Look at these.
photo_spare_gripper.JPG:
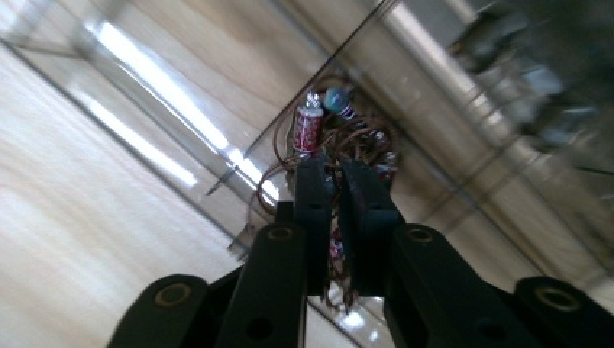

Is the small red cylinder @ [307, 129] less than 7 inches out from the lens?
Yes
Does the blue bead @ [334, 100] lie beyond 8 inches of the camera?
No
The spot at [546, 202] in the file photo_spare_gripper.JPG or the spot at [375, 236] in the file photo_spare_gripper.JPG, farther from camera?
spot at [546, 202] in the file photo_spare_gripper.JPG
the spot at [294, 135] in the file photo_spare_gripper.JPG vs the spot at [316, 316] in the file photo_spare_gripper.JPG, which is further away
spot at [316, 316] in the file photo_spare_gripper.JPG
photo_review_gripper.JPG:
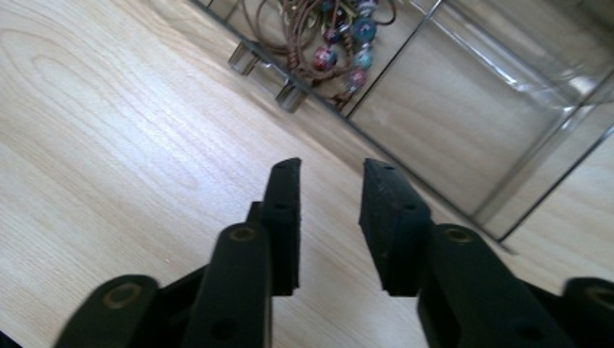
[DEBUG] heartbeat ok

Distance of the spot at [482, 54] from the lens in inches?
5.3
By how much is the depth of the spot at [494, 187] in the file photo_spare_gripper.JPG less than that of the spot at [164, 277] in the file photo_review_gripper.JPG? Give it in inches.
1.2
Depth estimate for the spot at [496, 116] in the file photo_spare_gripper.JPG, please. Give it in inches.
4.8
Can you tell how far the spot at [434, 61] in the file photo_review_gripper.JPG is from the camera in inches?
5.4
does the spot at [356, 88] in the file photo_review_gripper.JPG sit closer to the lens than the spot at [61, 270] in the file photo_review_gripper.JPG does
Yes
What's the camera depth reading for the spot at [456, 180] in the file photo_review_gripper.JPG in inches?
5.6
